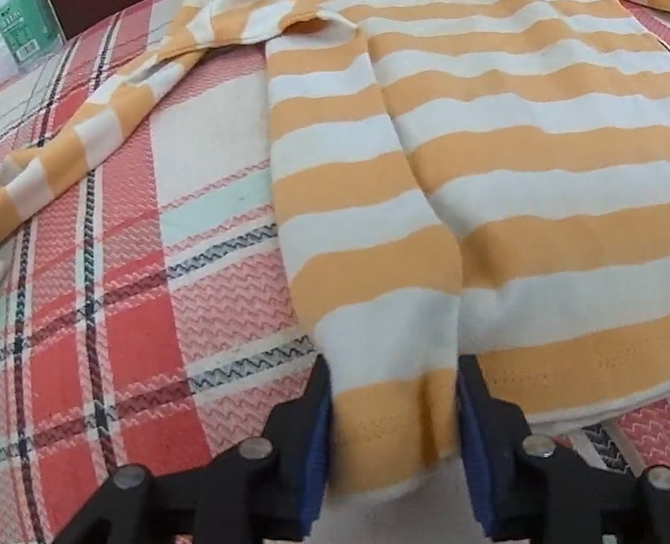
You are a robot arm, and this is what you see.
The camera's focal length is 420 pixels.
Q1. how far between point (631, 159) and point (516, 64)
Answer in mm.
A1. Around 83 mm, point to point.

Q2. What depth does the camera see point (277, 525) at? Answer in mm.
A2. 67 mm, roughly.

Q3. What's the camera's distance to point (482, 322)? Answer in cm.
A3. 12 cm, roughly.

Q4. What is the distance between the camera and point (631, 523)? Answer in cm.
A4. Around 5 cm.

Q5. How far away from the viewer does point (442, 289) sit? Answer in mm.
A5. About 121 mm.

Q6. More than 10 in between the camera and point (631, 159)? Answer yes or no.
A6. no

